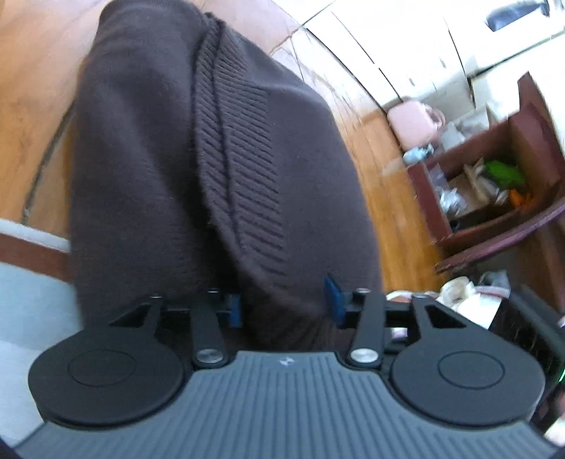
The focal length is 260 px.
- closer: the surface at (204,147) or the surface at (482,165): The surface at (204,147).
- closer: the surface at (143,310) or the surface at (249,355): The surface at (249,355).
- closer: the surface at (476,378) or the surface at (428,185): The surface at (476,378).
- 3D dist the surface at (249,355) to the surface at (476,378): 6.1cm.
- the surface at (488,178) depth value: 90.6cm.
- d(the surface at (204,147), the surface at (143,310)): 8.7cm.
